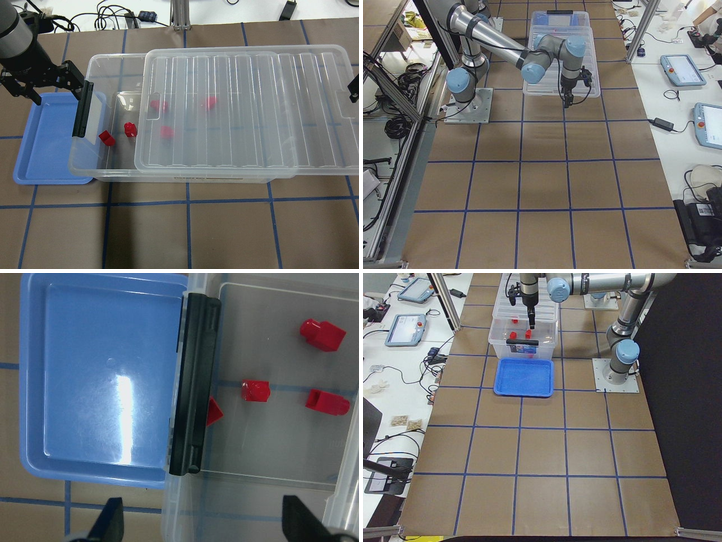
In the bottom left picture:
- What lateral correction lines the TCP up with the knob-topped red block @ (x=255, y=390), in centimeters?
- It's 9.3 cm to the right.
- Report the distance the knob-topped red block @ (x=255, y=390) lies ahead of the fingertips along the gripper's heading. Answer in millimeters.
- Roughly 221 mm.
